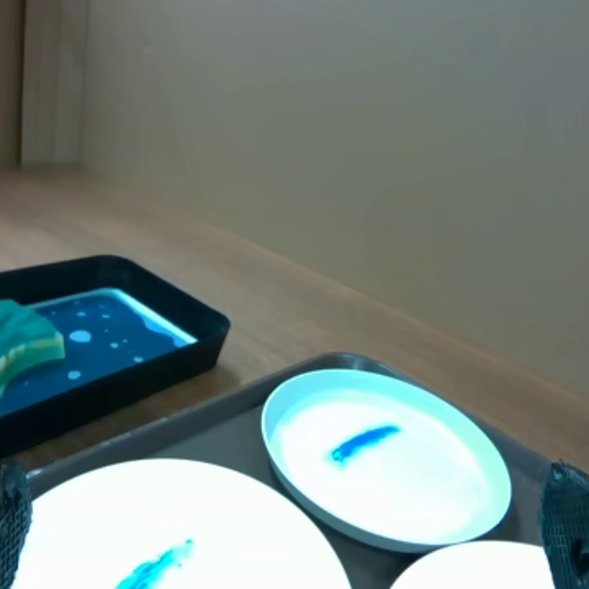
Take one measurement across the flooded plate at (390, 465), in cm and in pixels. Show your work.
Real span: about 18.2 cm
Opposite edges: (266, 402), (500, 520)
Span in pixels = sqrt((500 - 266)^2 + (520 - 402)^2) = 262 px
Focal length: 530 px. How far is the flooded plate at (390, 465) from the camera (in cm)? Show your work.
Depth = focal length * real span / span in pixels = 530 * 18.2 / 262 = 36.8 cm
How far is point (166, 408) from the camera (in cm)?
41.1
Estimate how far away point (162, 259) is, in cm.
68.2
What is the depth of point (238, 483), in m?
0.323
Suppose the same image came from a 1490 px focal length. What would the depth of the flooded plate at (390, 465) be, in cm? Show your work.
Depth = focal length * real span / span in pixels = 1490 * 18.2 / 262 = 103.5 cm
